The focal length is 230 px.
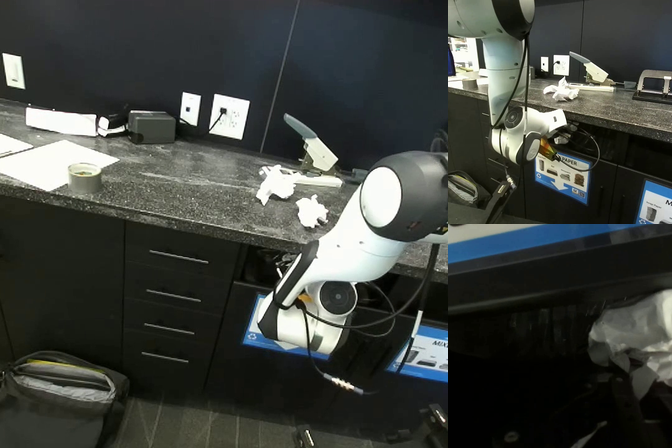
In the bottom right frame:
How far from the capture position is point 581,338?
1.598 feet

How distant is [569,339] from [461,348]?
0.236 m

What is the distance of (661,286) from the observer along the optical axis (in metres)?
0.102

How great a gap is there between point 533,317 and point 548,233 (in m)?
0.365

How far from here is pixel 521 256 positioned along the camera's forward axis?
112 millimetres

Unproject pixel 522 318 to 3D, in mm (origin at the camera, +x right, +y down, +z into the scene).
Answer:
(-70, -33, 441)

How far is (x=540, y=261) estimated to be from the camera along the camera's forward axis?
10.9 centimetres

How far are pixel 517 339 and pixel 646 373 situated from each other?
0.336 metres

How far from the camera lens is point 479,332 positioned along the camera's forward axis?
0.330 meters

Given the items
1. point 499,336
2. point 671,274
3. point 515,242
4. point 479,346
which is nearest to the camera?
point 671,274

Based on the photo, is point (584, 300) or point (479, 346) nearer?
point (584, 300)

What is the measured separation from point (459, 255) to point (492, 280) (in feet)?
0.079

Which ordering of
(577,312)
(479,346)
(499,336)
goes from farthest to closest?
(577,312)
(499,336)
(479,346)

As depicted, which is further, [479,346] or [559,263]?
[479,346]

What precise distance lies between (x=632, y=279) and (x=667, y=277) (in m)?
0.015

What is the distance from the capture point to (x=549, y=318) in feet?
1.638

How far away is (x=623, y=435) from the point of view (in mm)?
77

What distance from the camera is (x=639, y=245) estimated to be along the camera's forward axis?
9.8 cm

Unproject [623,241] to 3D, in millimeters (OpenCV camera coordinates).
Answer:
(28, -42, 100)

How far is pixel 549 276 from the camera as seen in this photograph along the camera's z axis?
0.107 metres

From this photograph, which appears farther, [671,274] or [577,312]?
[577,312]

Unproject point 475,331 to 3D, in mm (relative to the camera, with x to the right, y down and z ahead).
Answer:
(-114, -6, 321)

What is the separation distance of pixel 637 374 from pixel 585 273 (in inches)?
2.56
